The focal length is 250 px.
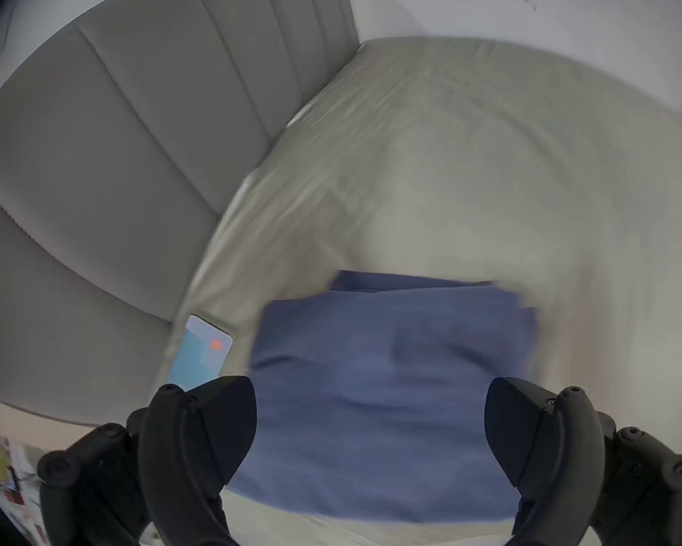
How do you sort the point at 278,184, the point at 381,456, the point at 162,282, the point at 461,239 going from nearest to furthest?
1. the point at 381,456
2. the point at 461,239
3. the point at 162,282
4. the point at 278,184

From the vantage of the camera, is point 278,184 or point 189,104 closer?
point 189,104

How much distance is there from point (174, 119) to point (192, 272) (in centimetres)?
19.2

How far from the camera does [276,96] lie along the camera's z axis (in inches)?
14.39

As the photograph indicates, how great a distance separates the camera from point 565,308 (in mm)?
168

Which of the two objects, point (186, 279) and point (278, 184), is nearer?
point (186, 279)

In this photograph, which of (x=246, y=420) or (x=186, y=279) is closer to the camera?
(x=246, y=420)

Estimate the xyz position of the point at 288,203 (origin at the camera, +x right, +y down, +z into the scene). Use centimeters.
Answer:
(-6.8, -8.8, 31.1)

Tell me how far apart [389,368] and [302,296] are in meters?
0.110

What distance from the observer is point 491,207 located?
23.2 centimetres

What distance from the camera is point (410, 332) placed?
19.4cm

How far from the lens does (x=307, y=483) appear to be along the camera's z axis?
166mm

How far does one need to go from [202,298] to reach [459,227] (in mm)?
303

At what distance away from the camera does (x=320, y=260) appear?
26.0 cm

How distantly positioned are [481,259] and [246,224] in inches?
11.09

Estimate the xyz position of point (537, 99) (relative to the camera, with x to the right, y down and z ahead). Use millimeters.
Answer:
(356, -327, 294)

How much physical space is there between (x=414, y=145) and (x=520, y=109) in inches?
8.77

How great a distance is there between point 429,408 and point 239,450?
148 mm

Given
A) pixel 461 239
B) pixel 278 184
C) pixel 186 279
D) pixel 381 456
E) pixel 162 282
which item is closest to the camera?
pixel 381 456

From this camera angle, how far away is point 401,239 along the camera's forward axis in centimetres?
24.5

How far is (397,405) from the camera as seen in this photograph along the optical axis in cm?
18.0

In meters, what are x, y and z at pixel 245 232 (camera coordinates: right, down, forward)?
(-0.123, -0.050, 0.309)

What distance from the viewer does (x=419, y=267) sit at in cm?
22.8
